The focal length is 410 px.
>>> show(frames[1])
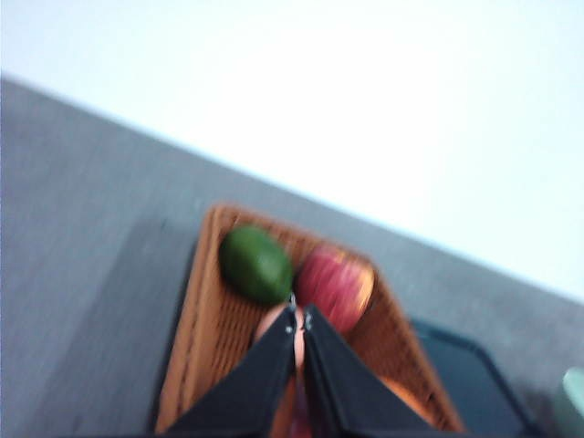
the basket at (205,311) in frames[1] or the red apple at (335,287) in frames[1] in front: basket
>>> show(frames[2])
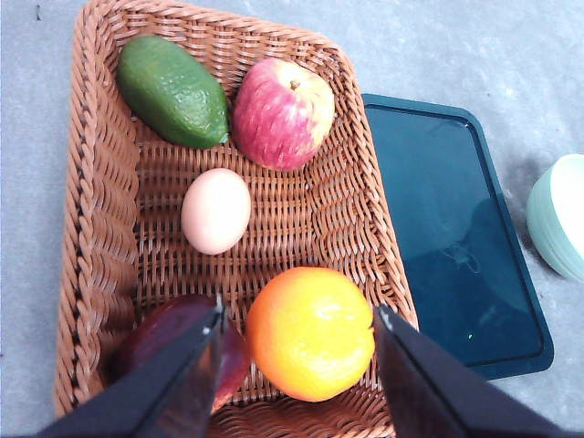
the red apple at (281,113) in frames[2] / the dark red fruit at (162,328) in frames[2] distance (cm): 14.9
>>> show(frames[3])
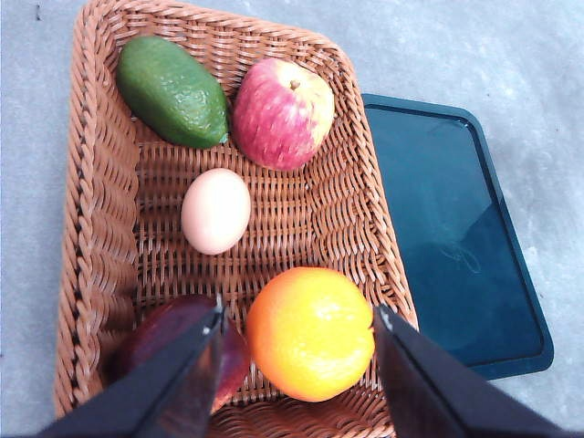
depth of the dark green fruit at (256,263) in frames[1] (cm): 36.4
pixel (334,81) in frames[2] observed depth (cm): 33.5
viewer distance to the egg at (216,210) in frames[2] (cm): 25.5
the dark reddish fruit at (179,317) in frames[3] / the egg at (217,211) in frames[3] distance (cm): 7.2
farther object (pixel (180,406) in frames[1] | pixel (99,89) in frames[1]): pixel (99,89) in frames[1]
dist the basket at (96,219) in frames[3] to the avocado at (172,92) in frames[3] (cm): 9.6
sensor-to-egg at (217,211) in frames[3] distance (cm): 25.5
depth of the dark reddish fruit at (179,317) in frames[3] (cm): 20.8
